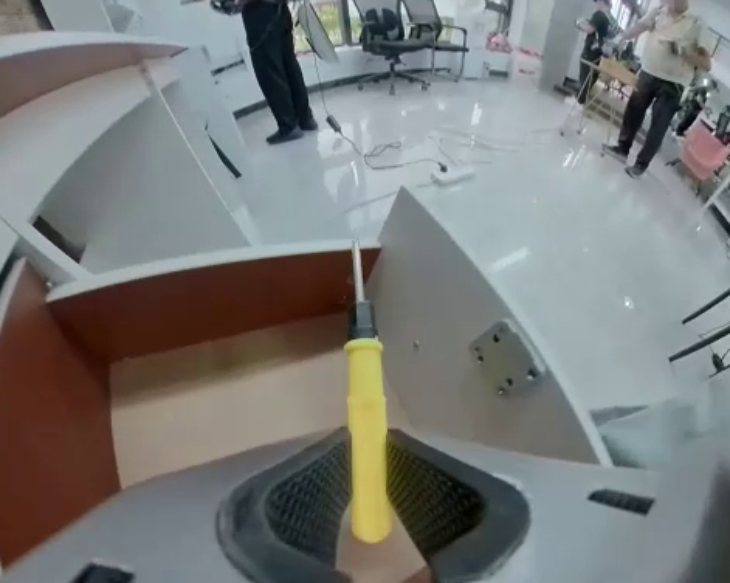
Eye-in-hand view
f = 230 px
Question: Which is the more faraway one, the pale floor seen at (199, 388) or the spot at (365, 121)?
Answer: spot at (365, 121)

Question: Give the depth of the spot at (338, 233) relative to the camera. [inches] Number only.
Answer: 38.0

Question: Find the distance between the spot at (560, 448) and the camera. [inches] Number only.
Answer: 3.7

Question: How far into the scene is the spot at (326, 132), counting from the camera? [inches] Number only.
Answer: 59.4

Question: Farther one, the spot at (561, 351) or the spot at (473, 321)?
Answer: spot at (561, 351)

